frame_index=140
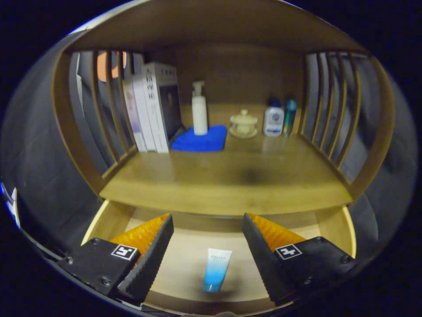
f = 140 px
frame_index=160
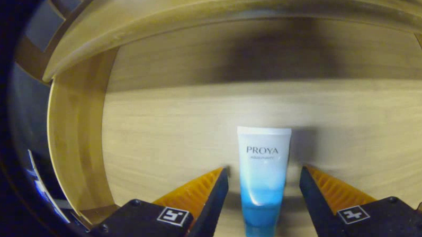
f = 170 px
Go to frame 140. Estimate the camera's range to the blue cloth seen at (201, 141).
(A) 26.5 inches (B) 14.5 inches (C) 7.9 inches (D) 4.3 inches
(B)

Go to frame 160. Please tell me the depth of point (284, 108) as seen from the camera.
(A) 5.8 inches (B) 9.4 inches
(A)

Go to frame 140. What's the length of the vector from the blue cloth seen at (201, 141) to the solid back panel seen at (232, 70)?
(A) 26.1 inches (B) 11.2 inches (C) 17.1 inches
(B)

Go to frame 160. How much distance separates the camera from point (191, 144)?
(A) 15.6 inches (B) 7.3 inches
(B)

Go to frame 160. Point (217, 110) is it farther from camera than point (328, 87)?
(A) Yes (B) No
(A)

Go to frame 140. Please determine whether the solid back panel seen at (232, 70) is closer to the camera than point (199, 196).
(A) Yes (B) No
(B)

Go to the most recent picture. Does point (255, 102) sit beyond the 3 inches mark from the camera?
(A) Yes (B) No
(A)

